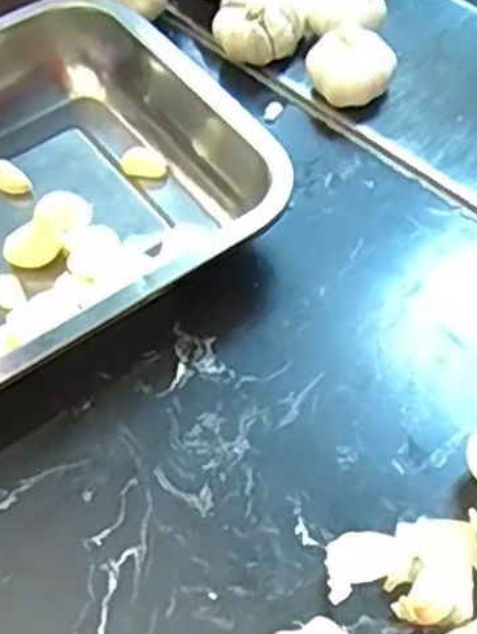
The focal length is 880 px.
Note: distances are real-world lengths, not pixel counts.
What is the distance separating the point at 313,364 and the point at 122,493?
10.8 cm

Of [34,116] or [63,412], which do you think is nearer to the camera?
[63,412]

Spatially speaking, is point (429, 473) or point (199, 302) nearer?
point (429, 473)

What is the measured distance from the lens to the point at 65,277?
1.452 feet

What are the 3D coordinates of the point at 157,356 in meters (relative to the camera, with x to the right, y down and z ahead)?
(-0.039, 0.019, 0.430)

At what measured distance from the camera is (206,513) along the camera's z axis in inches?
15.11

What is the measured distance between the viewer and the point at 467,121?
1.620 ft

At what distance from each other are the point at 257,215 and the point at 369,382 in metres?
0.095

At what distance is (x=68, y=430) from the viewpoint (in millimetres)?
410

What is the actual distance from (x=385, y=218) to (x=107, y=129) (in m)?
0.176

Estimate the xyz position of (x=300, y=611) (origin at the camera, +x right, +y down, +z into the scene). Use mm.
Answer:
(26, 121, 354)

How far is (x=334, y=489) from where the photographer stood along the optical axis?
385 millimetres

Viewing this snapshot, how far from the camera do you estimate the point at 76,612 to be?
1.181 ft

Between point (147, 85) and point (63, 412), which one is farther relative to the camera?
point (147, 85)

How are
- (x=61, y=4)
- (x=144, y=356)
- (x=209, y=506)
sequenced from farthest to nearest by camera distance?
(x=61, y=4) → (x=144, y=356) → (x=209, y=506)

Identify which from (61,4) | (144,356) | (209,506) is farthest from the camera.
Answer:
(61,4)

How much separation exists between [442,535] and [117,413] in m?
0.159

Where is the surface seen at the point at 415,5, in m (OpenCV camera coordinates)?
(0.108, -0.189, 0.541)

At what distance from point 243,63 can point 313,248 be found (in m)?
0.134

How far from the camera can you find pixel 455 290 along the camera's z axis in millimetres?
440

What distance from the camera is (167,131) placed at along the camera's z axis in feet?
1.676

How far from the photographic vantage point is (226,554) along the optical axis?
1.222 feet

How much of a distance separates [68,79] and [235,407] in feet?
0.730
